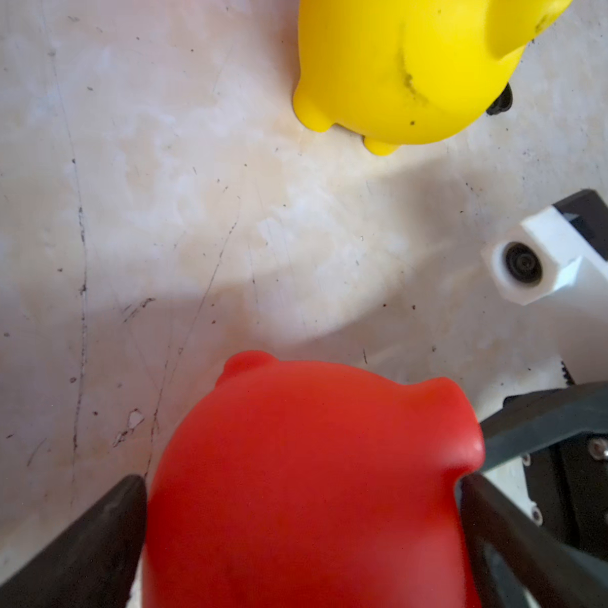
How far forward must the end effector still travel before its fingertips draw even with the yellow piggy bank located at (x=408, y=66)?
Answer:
11.2 cm
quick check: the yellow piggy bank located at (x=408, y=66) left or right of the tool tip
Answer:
right
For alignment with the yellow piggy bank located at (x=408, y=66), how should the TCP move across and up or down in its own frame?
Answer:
right by 4.7 cm / up by 10.6 cm
